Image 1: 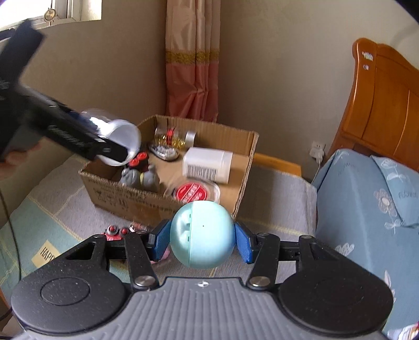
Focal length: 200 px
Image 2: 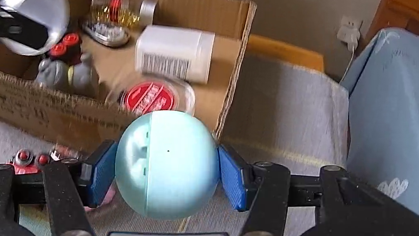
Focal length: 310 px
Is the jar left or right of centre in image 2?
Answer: Left
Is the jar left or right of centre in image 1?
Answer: Left
